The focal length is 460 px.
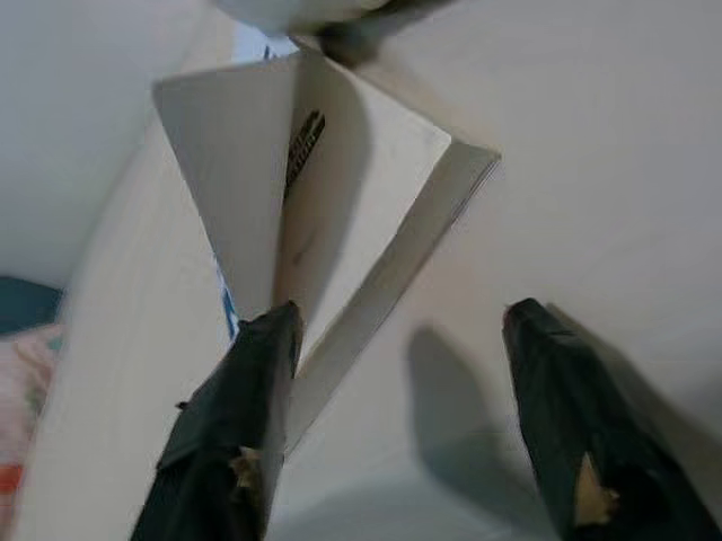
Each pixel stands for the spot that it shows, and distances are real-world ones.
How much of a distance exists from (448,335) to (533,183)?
43mm

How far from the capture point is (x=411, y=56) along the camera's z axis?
0.517ft

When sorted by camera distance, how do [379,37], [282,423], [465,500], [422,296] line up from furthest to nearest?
[379,37] > [422,296] > [465,500] > [282,423]

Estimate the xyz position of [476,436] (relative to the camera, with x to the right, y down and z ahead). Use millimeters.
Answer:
(27, 39, 105)

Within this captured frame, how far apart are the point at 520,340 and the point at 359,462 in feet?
0.231

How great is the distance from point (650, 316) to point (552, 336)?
0.020m

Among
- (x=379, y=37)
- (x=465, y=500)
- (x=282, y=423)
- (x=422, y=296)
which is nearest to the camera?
(x=282, y=423)

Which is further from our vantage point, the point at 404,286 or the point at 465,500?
the point at 404,286

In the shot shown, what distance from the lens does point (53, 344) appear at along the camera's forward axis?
923 mm

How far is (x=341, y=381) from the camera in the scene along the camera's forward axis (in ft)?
0.480

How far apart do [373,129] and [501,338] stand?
2.77 inches

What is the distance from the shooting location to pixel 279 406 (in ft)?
0.255

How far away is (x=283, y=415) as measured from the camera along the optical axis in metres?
0.080

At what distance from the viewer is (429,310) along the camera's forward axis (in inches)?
5.00

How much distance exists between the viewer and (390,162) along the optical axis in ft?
0.415

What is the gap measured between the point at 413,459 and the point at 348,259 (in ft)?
0.186

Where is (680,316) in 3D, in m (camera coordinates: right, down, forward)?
(0.057, 0.009, 0.081)

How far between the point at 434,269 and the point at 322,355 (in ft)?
0.142

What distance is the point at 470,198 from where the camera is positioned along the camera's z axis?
12.2 cm

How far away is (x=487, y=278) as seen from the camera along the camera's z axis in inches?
4.46

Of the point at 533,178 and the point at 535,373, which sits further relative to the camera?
the point at 533,178

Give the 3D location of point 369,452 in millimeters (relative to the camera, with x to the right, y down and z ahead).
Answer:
(3, 54, 134)

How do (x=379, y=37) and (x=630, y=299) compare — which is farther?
(x=379, y=37)
